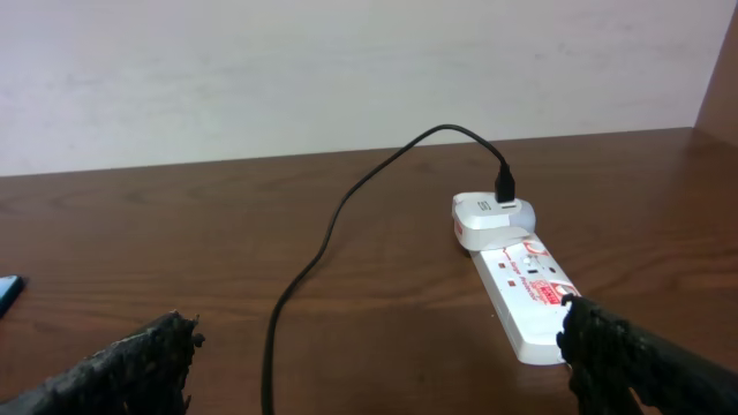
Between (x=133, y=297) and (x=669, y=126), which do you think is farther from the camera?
(x=669, y=126)

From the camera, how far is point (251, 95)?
1.875 feet

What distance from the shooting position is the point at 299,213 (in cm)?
46.4

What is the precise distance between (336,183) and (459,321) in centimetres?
28.0

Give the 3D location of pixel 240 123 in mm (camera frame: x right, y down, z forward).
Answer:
(-198, -130, 593)

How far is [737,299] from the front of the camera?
0.304 metres

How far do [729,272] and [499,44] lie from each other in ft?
1.279

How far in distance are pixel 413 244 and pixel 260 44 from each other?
1.205ft

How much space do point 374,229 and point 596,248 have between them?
226 millimetres

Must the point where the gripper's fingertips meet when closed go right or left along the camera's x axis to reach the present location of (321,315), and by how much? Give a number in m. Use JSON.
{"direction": "left", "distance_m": 0.038}

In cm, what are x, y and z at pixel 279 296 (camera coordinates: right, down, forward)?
(-7.9, 8.4, 34.4)

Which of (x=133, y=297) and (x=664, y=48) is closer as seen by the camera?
(x=133, y=297)

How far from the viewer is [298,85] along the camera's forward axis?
1.860ft

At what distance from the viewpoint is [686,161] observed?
50.1cm

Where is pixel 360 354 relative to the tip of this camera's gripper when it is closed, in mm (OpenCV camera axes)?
(-4, 79, 190)

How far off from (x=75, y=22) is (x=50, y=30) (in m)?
0.040

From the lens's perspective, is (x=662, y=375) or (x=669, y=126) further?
(x=669, y=126)

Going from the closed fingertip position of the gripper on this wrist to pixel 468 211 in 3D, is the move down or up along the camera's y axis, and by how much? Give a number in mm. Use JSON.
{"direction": "up", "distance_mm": 29}

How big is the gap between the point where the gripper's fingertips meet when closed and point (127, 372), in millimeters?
51

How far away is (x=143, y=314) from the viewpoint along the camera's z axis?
338mm

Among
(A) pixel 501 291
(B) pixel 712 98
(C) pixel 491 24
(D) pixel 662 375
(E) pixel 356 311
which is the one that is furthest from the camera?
(B) pixel 712 98

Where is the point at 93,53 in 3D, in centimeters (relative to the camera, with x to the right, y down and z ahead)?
(-39.1, -21.9, 53.4)

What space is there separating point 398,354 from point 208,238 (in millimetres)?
268

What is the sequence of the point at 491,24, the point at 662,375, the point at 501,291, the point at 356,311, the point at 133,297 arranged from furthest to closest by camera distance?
the point at 491,24
the point at 133,297
the point at 356,311
the point at 501,291
the point at 662,375

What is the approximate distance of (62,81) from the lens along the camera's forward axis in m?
0.552

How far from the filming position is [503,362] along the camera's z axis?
27.0 centimetres

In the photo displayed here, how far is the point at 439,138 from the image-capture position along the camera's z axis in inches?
24.42
